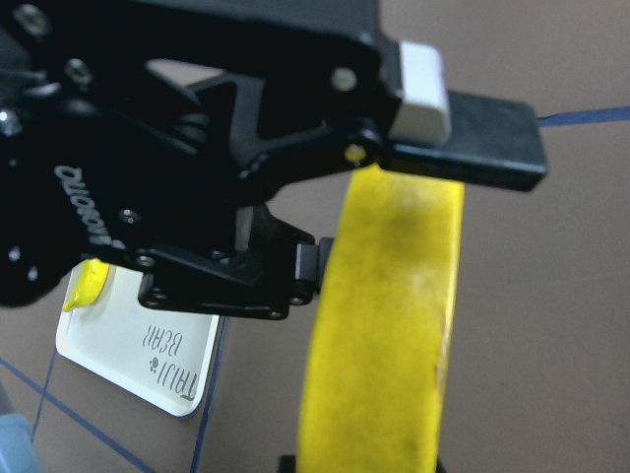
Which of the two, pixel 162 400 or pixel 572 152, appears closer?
pixel 572 152

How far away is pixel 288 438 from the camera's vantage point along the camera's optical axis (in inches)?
16.62

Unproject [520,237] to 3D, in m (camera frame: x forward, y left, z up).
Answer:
(0.334, -0.150, -0.002)

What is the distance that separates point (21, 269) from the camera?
0.110 m

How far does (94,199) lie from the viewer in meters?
0.108

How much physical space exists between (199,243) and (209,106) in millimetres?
42

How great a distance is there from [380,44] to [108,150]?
5.9 cm

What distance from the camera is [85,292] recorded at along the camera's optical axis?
678 millimetres

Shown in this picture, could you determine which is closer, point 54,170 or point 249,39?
point 249,39

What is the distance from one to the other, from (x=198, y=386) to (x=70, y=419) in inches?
11.83

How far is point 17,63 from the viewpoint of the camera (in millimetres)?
81

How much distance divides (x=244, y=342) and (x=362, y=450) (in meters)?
0.393

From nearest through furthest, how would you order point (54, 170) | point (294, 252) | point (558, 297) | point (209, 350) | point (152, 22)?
point (152, 22)
point (54, 170)
point (294, 252)
point (558, 297)
point (209, 350)

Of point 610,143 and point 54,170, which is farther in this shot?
point 610,143

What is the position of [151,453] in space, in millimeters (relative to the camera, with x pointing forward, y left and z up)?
(538, 196, -259)

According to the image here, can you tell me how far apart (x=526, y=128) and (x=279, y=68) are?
0.184 feet

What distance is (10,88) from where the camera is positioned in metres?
0.083

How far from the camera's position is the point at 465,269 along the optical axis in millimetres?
354

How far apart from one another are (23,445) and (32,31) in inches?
9.45

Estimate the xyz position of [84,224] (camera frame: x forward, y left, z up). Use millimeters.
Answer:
(115, 59, 3)

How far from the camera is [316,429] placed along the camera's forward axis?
0.112 meters

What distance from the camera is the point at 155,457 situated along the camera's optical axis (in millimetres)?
532

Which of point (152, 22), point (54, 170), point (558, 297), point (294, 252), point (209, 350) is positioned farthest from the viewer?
point (209, 350)
